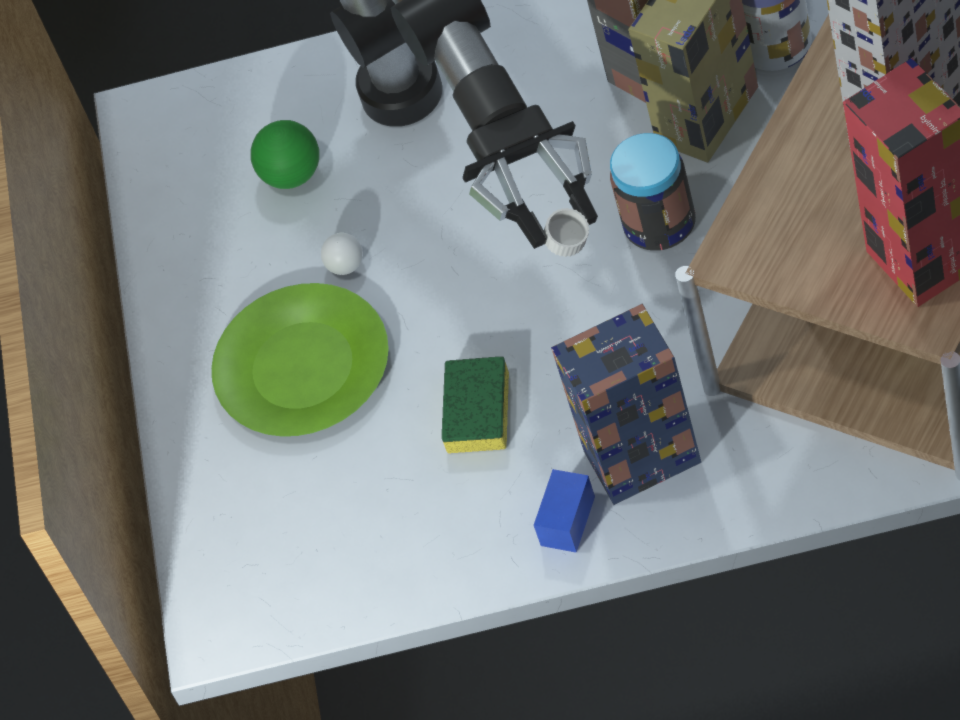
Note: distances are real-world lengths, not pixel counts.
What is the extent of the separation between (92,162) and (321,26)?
1257mm

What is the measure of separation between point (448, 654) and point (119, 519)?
3.416 feet

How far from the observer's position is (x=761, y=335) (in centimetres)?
291.2

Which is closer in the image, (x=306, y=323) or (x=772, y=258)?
(x=772, y=258)

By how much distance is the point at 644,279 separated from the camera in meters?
2.986

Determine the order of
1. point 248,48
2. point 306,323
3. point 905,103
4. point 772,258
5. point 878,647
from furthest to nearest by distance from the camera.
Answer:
1. point 248,48
2. point 878,647
3. point 306,323
4. point 772,258
5. point 905,103

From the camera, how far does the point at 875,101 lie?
2550mm

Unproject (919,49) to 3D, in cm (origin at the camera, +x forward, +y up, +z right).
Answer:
(267.4, 25.8, 36.5)

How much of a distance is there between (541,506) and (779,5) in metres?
0.542

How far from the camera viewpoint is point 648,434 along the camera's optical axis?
2796mm

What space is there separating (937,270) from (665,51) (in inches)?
15.27

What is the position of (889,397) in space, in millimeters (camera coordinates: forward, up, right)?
(2852, -33, 363)

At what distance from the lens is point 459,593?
2.842m

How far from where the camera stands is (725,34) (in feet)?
9.738

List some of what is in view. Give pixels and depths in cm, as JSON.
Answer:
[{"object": "box", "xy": [627, 403], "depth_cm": 274.6}]

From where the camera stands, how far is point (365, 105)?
3.129m

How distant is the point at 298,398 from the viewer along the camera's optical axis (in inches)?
117.39

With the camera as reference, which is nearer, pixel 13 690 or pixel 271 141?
pixel 271 141
